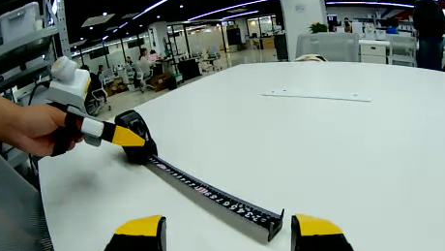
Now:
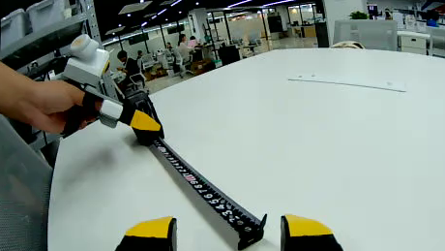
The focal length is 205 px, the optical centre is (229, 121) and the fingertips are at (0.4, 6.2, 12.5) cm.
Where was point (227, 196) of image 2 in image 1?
[244, 200]
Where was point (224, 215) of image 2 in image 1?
[247, 216]
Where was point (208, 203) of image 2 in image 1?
[228, 209]
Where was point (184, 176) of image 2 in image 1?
[196, 190]
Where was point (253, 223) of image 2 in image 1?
[274, 218]
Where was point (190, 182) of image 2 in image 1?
[204, 194]
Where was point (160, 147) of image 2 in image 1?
[158, 165]
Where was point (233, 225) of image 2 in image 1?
[259, 223]
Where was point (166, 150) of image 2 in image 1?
[166, 167]
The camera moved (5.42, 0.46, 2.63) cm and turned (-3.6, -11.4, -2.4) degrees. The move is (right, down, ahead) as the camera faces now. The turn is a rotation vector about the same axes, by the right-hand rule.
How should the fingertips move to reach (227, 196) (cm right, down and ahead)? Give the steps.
In image 1: (244, 200)
Lens distortion: small
Corrected for the turn = (244, 200) rotated by (3.6, 11.4, 2.4) degrees = (282, 189)
Disparity in x = 282 - 227 = 55 px
Pixels from centre = 282 - 229 = 53 px
Depth = (focal length × move right - pixels from centre × move ahead) / disparity = (205 × 5.42 - 53 × 2.63) / 55 = (1111.1 - 139.39) / 55 = 971.71 / 55 = 17.7 cm
Right of the camera ≈ -0.2 cm
Down from the camera ≈ 6.7 cm
From the fingertips = (right, down, depth) - fingertips = (-0.2, 6.7, 17.7) - (0.4, 6.2, 12.5) = (-0.6, 0.5, 5.2) cm
If I closed now, would that point be between the fingertips? no
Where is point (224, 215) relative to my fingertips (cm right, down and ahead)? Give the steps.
In image 1: (247, 216)
Lens distortion: small
Corrected for the turn = (247, 216) rotated by (3.6, 11.4, 2.4) degrees = (284, 205)
Disparity in x = 284 - 224 = 60 px
Pixels from centre = 284 - 229 = 55 px
Depth = (focal length × move right - pixels from centre × move ahead) / disparity = (205 × 5.42 - 55 × 2.63) / 60 = (1111.1 - 144.65) / 60 = 966.45 / 60 = 16.1 cm
Right of the camera ≈ -0.4 cm
Down from the camera ≈ 7.9 cm
From the fingertips = (right, down, depth) - fingertips = (-0.4, 7.9, 16.1) - (0.4, 6.2, 12.5) = (-0.8, 1.7, 3.6) cm
If I closed now, would that point be between the fingertips? no
